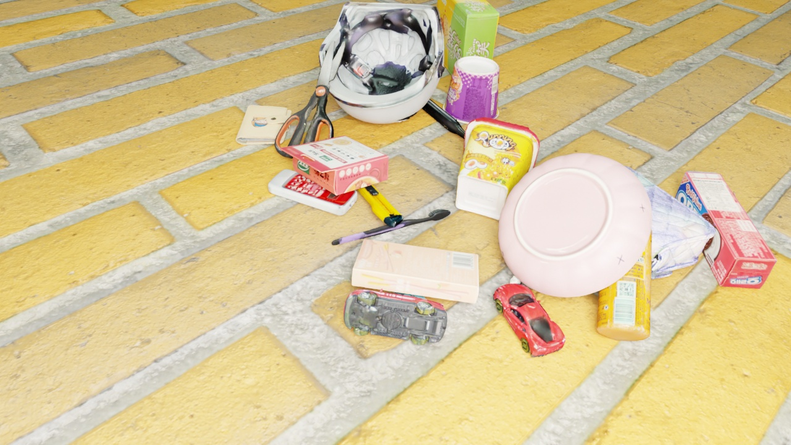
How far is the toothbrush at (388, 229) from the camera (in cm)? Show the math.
Edge pixels: (332, 241), (450, 211)
Real size across the line of sight ≈ 17.5 cm
Size in pixels = √((450 − 332)² + (241 − 211)²) = 122 px
Focal length ≈ 570 px
Distance from the camera = focal length × real size / size in pixels = 570 × 17.5 / 122 = 81.8 cm
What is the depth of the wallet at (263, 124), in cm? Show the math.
Edge pixels: (236, 141), (291, 111)
Real size across the line of sight ≈ 11.2 cm
Size in pixels = √((291 − 236)² + (141 − 111)²) = 63 px
Distance from the camera = focal length × real size / size in pixels = 570 × 11.2 / 63 = 101.3 cm
